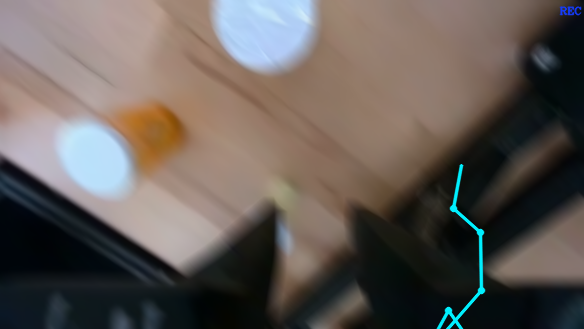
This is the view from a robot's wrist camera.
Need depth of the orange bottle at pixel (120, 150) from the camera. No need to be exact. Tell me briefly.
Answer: Roughly 15 centimeters.
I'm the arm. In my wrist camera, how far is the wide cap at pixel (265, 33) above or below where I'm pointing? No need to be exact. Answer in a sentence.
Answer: That's 6 centimeters up, gripper frame.
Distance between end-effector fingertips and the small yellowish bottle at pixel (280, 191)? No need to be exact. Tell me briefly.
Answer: roughly 12 centimeters
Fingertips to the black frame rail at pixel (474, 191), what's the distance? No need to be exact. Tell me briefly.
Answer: Close to 12 centimeters.
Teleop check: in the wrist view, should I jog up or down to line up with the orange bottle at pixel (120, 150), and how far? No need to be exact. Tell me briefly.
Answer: 1 centimeter up.
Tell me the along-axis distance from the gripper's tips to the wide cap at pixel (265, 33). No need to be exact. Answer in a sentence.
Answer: That'd be 4 centimeters.
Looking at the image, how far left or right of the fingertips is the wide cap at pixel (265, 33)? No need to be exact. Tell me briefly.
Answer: Approximately 2 centimeters left.
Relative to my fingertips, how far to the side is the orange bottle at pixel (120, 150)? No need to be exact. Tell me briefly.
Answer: Roughly 10 centimeters left for the orange bottle at pixel (120, 150).
